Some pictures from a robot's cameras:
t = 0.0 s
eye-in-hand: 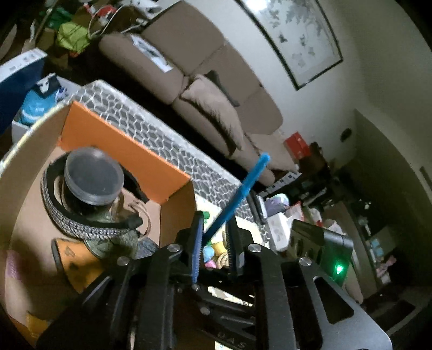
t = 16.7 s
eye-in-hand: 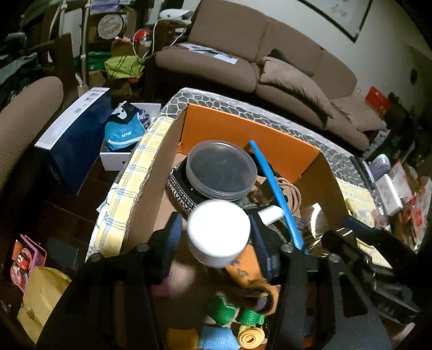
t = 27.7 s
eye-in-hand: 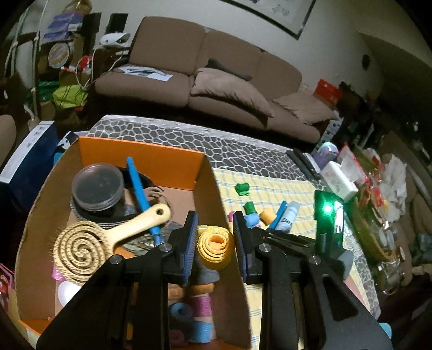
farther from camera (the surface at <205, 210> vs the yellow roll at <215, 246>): surface at <205, 210>
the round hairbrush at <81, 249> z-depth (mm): 141
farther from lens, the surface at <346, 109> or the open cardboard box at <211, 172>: surface at <346, 109>
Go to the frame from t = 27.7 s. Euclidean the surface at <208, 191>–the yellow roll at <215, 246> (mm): 162
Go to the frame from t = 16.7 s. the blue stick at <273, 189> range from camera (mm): 204
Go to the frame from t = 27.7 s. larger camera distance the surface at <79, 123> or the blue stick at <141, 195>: surface at <79, 123>
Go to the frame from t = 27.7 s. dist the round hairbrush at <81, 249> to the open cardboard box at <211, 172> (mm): 224
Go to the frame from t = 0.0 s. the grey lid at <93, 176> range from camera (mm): 159
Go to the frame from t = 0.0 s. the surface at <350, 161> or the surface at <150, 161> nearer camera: surface at <150, 161>
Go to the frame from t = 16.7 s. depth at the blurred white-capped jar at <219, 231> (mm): 93
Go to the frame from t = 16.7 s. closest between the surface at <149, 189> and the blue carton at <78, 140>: surface at <149, 189>
